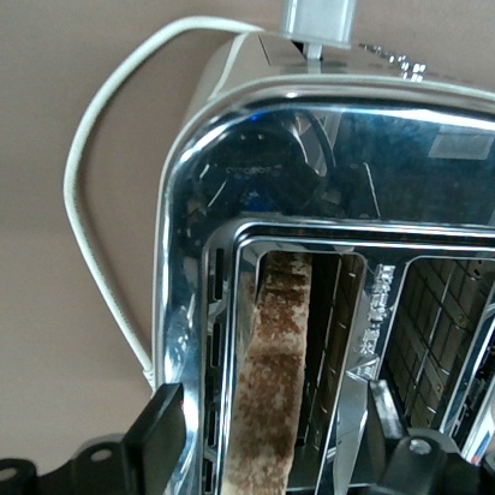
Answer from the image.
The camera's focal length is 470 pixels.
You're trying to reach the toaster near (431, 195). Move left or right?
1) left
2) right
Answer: 2
